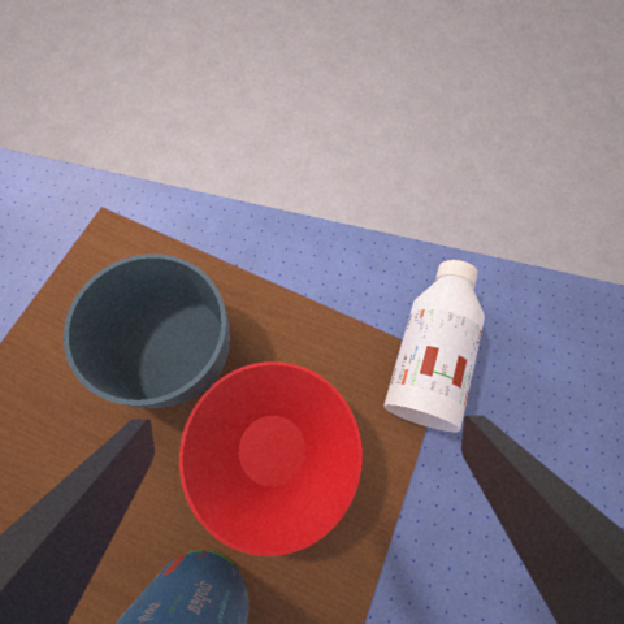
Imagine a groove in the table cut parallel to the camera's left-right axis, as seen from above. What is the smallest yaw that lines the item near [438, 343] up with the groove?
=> 70°
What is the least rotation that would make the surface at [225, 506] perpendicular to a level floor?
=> 32°
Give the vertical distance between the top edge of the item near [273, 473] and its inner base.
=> 47 mm
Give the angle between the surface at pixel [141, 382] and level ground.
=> 0°
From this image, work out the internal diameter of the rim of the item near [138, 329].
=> 94 mm
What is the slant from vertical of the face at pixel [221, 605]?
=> 0°
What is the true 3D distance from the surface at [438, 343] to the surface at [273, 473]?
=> 148 mm
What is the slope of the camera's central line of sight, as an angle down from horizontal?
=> 71°
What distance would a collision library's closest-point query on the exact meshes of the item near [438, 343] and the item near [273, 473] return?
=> 36 mm
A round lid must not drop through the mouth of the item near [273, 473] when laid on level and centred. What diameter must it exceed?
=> 107 mm
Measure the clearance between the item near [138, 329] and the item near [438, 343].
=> 119 mm
